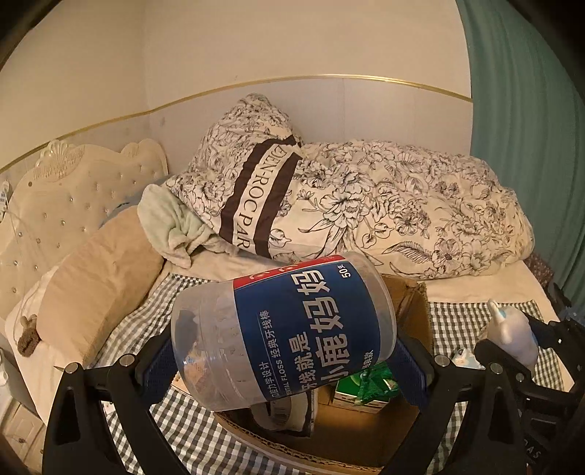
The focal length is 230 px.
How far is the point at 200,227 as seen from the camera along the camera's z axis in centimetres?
61.8

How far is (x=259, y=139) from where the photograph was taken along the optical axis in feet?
1.966

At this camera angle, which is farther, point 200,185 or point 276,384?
point 200,185

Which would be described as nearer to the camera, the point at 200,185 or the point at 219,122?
the point at 200,185

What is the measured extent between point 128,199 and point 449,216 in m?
1.520

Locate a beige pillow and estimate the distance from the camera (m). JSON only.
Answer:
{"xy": [95, 285], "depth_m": 0.411}

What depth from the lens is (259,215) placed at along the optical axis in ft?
1.669

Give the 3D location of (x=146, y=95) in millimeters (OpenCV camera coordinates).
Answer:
(-1018, -1153, 1148)

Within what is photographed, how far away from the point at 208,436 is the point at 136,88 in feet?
6.199

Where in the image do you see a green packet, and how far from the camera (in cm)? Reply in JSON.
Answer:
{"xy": [369, 380], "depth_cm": 24.2}

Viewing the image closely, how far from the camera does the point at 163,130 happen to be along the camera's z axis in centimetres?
128.2

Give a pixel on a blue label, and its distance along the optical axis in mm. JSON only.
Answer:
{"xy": [292, 332], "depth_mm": 75}

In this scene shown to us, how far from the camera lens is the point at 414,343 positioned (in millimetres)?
78

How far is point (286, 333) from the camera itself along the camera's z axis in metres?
0.075

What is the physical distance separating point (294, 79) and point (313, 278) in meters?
1.226

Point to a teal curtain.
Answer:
(530, 127)

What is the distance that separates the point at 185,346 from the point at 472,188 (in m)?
0.826

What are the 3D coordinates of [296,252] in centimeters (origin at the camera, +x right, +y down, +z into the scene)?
(2.8, 0.4, 50.7)

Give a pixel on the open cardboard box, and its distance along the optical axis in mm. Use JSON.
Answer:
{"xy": [414, 314], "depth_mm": 301}

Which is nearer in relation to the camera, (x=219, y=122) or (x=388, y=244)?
(x=388, y=244)

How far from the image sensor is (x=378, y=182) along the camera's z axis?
0.549 meters

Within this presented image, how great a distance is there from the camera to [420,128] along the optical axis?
0.874 meters
